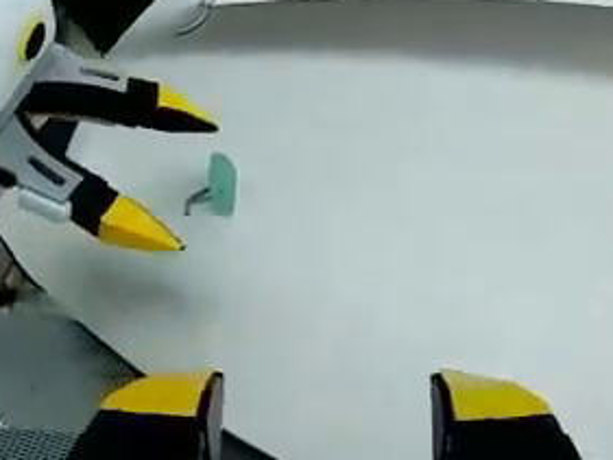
how far past pixel <299, 123> is pixel <153, 9>, depth-wise
Options: 259 mm | 427 mm
259 mm
Say which is nearer to the lens: pixel <526, 356> or pixel <437, 120>.
Options: pixel <437, 120> | pixel <526, 356>
pixel <526, 356>
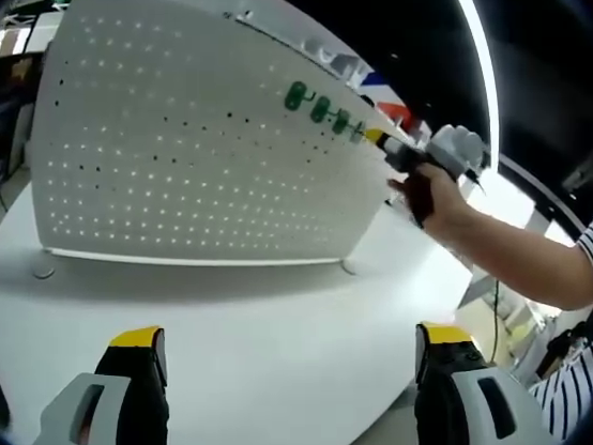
how far past the white pegboard near <188, 142> is pixel <279, 257>, depth-wise
Options: 54 mm | 230 mm | 111 mm
230 mm
Say which is nearer to the lens: pixel <370, 364> or pixel <199, 60>.
Options: pixel <370, 364> | pixel <199, 60>
pixel <199, 60>
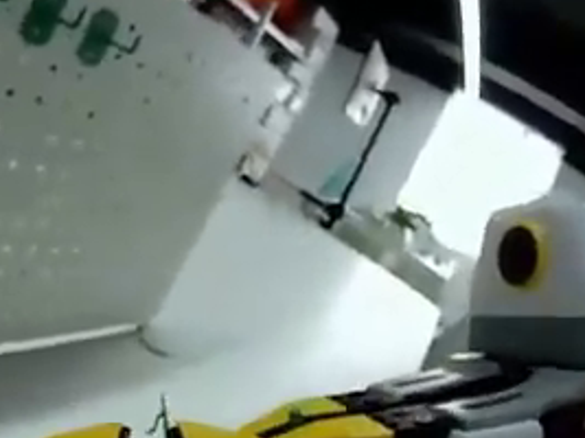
how far past pixel <281, 25> is pixel <345, 73>, depth-wise
Options: 2613 mm | 553 mm | 1557 mm | 928 mm
928 mm
Say which is nearer to the lens: pixel <439, 351> or pixel <439, 292>.
Options: pixel <439, 351> | pixel <439, 292>
pixel <439, 351>
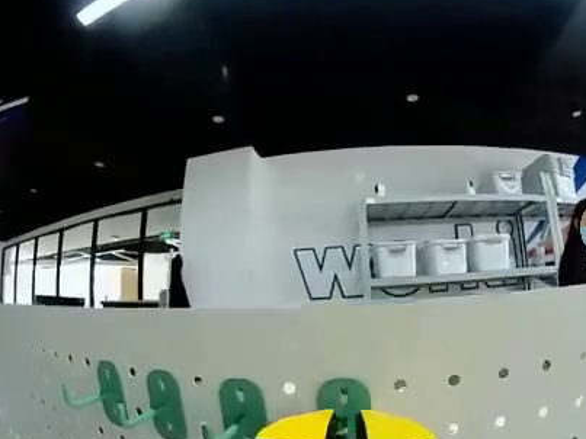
Say which is nearer to the lens: the pegboard near <543, 390> or pixel <109, 247>.
Options: pixel <109, 247> | the pegboard near <543, 390>
the pegboard near <543, 390>
